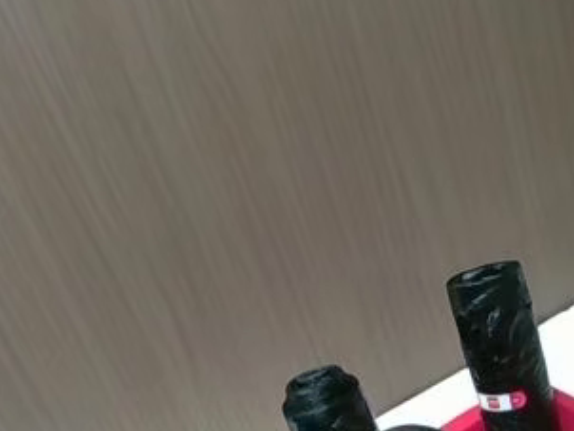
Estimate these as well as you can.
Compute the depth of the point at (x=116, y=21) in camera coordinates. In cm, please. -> 51.5cm
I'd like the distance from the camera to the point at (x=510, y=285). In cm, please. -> 41.3cm
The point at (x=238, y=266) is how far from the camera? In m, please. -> 0.567m
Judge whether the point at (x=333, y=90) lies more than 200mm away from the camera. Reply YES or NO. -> YES
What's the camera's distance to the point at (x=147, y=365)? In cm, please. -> 55.6cm
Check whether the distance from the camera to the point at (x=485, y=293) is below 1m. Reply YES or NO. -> YES
